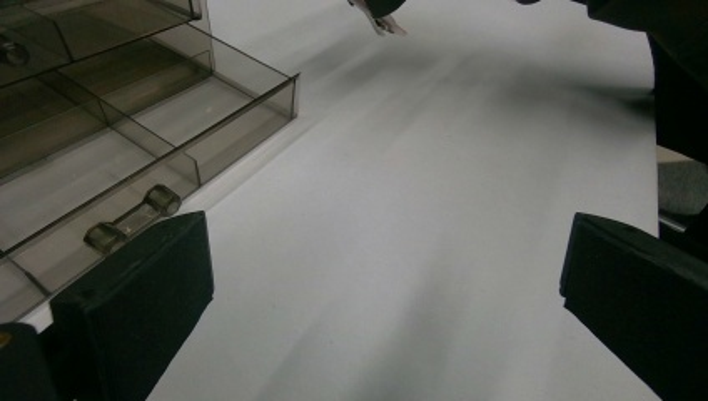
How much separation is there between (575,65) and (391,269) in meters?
0.32

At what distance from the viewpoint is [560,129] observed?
0.27 meters

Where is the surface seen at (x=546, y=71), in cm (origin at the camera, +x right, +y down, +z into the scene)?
(17.7, -11.9, 33.0)

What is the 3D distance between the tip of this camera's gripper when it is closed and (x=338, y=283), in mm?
54

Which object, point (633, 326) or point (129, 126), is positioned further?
point (129, 126)

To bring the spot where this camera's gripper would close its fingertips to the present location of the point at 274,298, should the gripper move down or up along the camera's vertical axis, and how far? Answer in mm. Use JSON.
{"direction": "down", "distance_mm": 32}

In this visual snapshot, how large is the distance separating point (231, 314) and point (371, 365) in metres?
0.06

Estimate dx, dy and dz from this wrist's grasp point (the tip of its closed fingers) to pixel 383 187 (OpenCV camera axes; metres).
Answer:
(0.006, -0.014, 0.086)

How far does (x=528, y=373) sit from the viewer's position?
0.14m

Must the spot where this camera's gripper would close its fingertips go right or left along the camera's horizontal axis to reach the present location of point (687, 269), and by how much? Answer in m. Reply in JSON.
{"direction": "right", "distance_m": 0.048}

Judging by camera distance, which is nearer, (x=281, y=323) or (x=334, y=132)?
(x=281, y=323)

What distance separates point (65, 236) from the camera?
5.00 inches

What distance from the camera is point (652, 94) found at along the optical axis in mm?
332

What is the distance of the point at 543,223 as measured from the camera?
0.20m

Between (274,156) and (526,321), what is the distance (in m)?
0.15

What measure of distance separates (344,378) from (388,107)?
7.06 inches

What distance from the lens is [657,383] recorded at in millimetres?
66

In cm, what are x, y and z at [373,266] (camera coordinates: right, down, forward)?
(0.9, 3.0, 16.4)

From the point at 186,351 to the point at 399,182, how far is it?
131mm

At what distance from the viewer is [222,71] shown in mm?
235

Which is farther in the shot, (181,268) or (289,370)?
(289,370)

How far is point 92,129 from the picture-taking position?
19.0 centimetres

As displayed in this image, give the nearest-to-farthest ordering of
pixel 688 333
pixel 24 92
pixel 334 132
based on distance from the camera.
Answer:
pixel 688 333 → pixel 24 92 → pixel 334 132

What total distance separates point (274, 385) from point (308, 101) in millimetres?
176

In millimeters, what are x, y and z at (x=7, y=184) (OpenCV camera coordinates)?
(-157, -7, 163)

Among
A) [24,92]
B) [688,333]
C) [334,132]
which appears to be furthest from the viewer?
[334,132]

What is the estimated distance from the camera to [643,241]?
7.1cm
